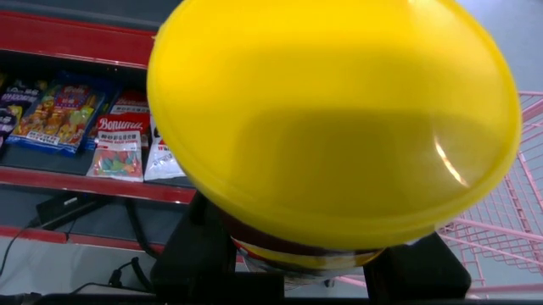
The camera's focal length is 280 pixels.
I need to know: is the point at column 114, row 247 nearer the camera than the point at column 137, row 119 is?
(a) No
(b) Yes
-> (a) No
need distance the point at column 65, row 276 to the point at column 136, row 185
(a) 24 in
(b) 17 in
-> (a) 24 in
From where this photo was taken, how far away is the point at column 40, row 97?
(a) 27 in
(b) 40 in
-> (a) 27 in
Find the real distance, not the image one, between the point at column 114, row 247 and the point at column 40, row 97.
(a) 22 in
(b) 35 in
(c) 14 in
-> (a) 22 in
